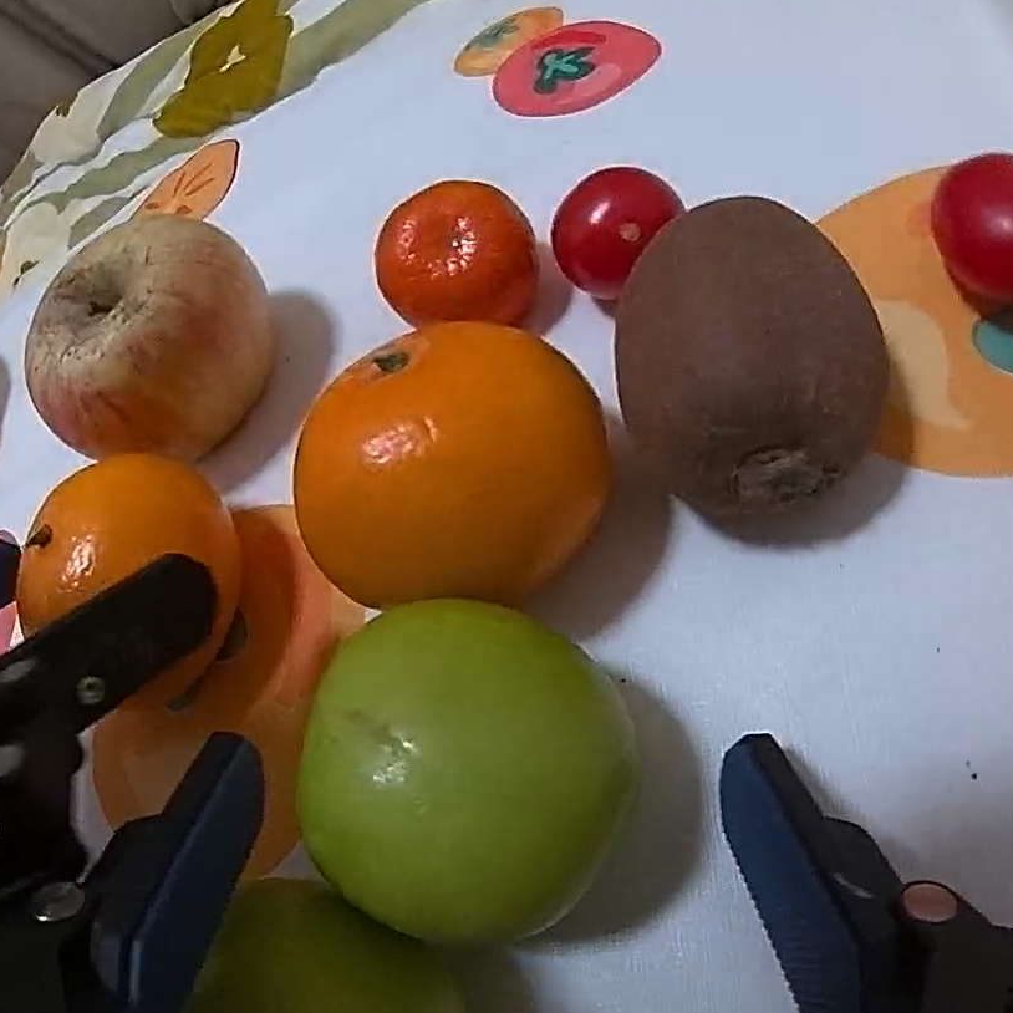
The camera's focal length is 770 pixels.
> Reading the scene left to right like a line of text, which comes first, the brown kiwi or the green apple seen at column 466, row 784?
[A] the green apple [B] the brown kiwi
A
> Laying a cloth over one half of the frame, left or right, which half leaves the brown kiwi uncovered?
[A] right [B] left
B
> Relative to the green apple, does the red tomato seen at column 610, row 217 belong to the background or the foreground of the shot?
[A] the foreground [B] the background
B
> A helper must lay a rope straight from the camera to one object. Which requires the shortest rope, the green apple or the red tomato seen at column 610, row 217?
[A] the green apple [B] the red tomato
A
